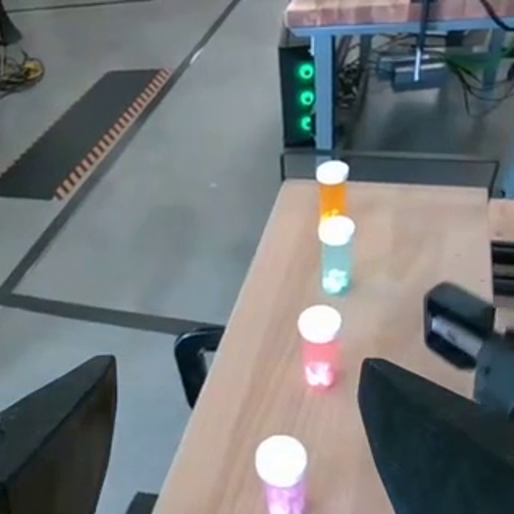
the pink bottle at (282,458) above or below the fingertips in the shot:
below
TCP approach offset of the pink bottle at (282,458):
12.9 cm
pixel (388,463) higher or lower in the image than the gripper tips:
lower
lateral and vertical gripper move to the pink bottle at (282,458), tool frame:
3.2 cm right / 11.9 cm down
